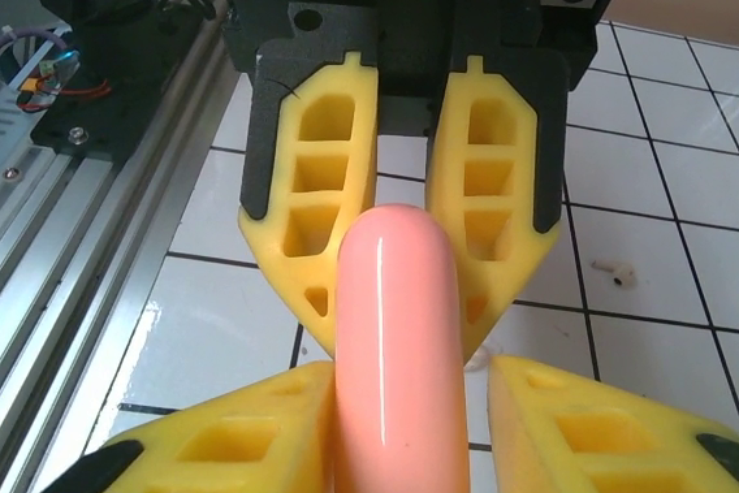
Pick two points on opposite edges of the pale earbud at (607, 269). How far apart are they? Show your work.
Real size ≈ 3.4 cm
Edges: (592, 266), (635, 277)
Size in pixels = √((635 − 592)² + (277 − 266)²) = 44 px
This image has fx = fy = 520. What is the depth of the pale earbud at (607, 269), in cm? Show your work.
Depth = focal length × real size ÷ size in pixels = 520 × 3.4 ÷ 44 = 40.2 cm
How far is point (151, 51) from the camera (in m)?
0.41
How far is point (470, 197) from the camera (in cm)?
10.8
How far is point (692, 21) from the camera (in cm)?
70.9
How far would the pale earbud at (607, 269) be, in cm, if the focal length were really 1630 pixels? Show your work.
Depth = focal length × real size ÷ size in pixels = 1630 × 3.4 ÷ 44 = 126.0 cm
